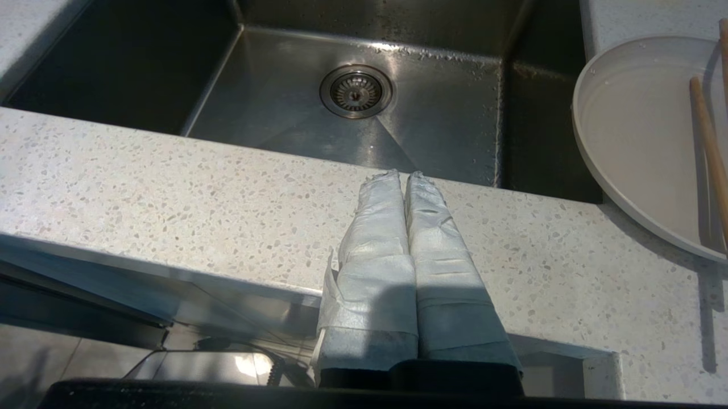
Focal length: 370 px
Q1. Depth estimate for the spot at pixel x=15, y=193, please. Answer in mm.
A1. Roughly 249 mm

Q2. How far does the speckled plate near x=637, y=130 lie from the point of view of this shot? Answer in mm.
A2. Roughly 270 mm

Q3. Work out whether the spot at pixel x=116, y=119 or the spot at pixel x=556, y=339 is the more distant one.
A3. The spot at pixel x=116, y=119

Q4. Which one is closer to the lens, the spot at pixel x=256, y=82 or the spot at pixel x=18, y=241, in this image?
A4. The spot at pixel x=18, y=241

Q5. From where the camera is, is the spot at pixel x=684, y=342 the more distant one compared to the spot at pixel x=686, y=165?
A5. No

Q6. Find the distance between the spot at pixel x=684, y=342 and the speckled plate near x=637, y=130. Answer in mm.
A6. Roughly 151 mm

